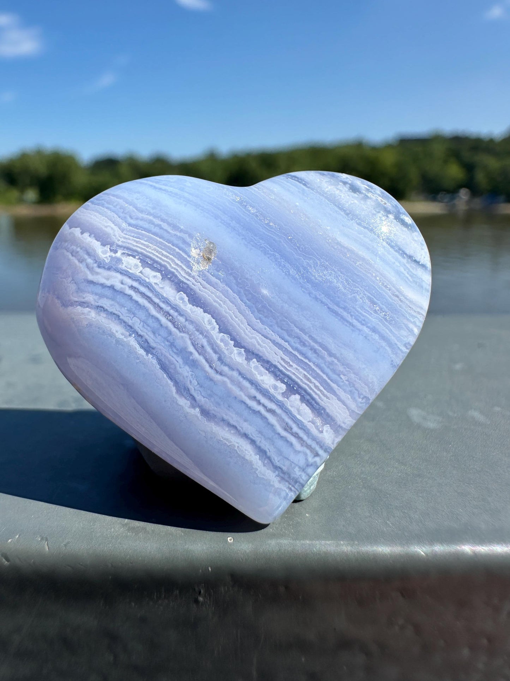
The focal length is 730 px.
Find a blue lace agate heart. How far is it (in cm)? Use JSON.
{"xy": [236, 319], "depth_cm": 11.2}
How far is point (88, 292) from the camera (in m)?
0.113
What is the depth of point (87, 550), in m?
0.113
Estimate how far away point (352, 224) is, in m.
0.119
